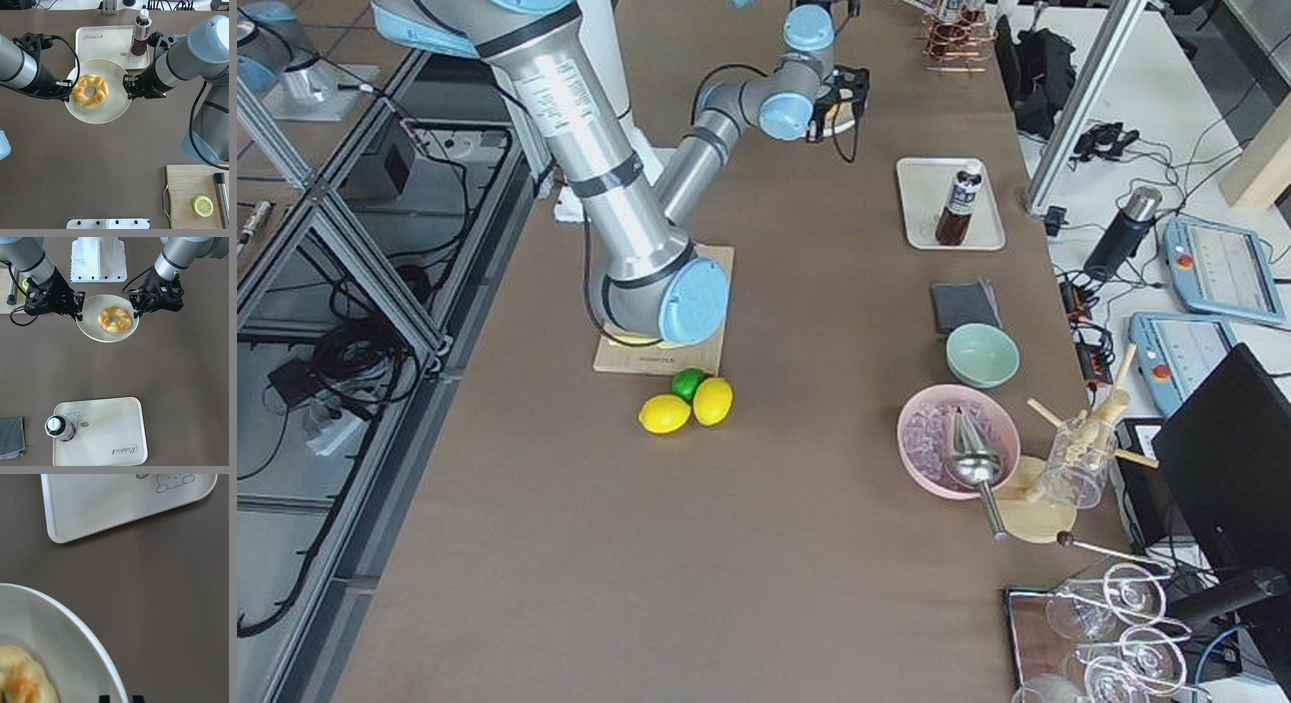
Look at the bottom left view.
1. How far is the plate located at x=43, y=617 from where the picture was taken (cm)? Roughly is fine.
18 centimeters
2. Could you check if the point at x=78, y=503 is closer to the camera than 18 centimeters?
No
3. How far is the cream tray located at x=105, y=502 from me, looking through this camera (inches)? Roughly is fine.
16 inches
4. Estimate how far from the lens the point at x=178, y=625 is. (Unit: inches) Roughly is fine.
14 inches
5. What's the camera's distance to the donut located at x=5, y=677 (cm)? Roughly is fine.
18 centimeters
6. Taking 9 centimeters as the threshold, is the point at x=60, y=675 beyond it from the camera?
Yes
